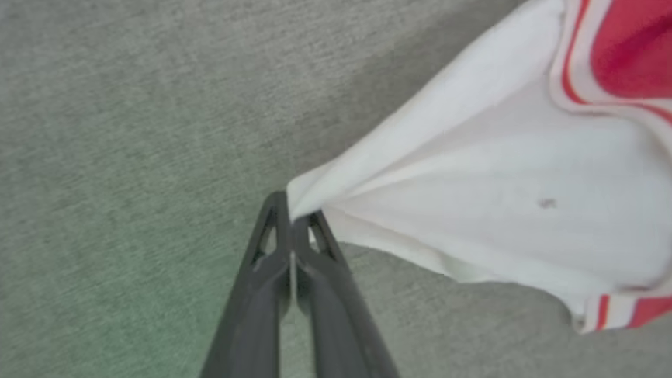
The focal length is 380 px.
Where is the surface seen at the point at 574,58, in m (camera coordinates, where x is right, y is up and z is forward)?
(0.073, 0.040, 0.122)

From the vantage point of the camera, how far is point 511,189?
12.4 cm

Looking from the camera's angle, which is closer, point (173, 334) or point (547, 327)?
point (173, 334)

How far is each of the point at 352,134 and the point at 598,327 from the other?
0.114m

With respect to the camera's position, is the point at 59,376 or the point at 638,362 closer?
the point at 59,376

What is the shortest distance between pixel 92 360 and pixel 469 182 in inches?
4.88

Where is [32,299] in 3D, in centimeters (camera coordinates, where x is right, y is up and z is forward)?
(-8.9, -3.3, 10.6)

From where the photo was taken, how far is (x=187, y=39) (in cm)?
10.8

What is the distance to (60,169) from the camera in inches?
4.08

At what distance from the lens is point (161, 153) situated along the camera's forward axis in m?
0.109

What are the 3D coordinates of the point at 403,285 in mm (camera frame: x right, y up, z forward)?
(21, -30, 130)

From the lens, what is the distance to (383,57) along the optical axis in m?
0.121

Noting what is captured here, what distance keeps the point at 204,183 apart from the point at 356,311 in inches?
2.58

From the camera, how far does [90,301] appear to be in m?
0.109

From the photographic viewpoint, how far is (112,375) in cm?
11.3

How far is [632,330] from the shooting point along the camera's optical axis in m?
0.159

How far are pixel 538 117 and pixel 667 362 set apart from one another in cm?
12.4

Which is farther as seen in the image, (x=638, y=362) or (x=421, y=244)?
(x=638, y=362)

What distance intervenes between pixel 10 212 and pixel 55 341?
0.133 feet

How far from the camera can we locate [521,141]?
120 mm

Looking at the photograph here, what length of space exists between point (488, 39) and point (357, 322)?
0.088 metres
